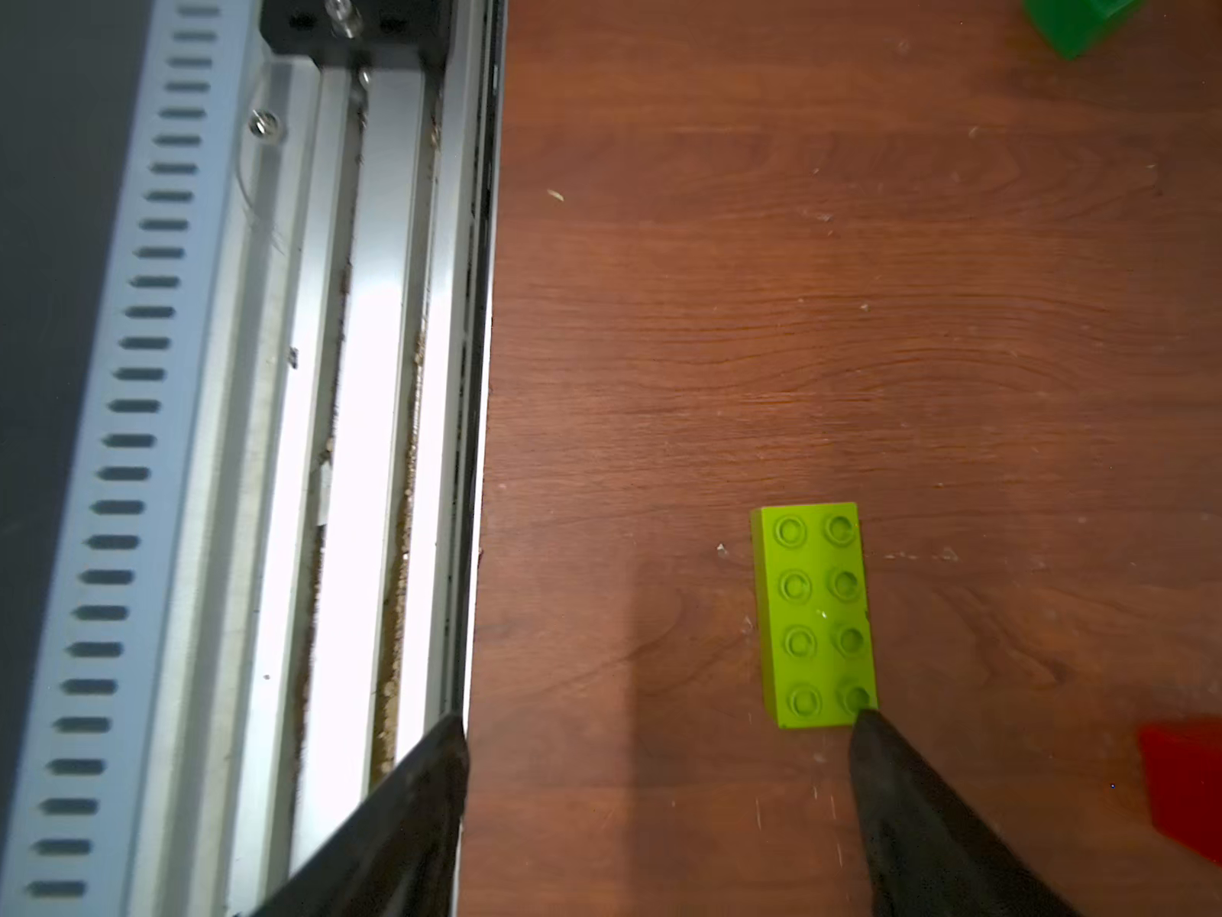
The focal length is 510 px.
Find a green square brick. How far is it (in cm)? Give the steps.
Pixel: (806, 539)
Opposite edges: (758, 619), (866, 611)
Size in pixels = √((866 - 758)² + (619 - 611)²) = 108 px
Actual size ≈ 3.4 cm
Distance from the camera = focal length × actual size / size in pixels = 510 × 3.4 / 108 = 16.1 cm
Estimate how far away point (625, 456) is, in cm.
18.4
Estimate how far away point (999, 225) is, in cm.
19.8
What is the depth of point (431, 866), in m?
0.082
